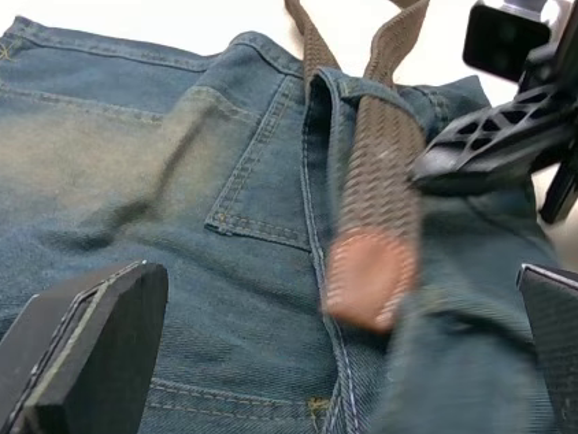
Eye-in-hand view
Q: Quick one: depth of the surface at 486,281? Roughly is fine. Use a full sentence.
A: Measured from the camera, the surface at 486,281 is 22 cm away.
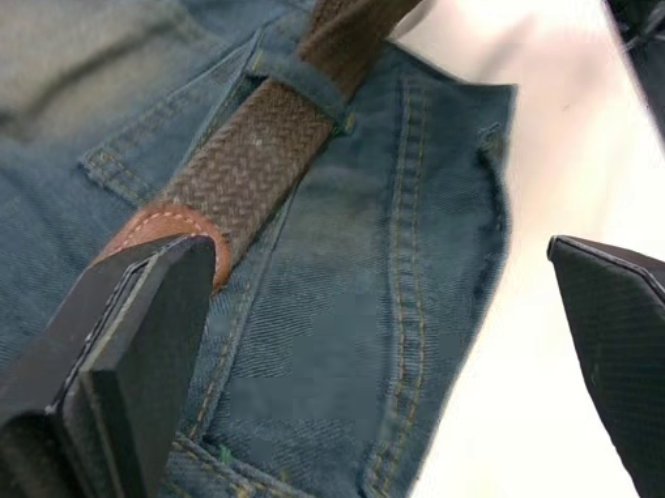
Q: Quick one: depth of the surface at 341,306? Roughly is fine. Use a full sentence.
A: Measured from the camera, the surface at 341,306 is 18 cm away.
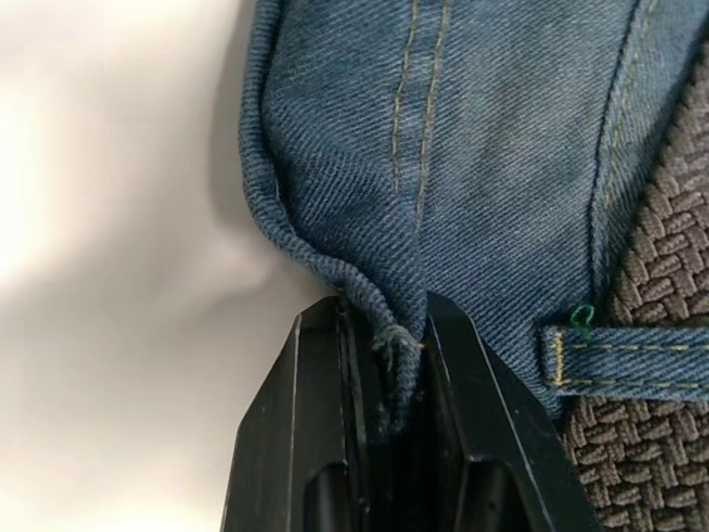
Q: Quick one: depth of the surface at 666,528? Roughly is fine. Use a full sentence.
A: Measured from the camera, the surface at 666,528 is 8 cm away.
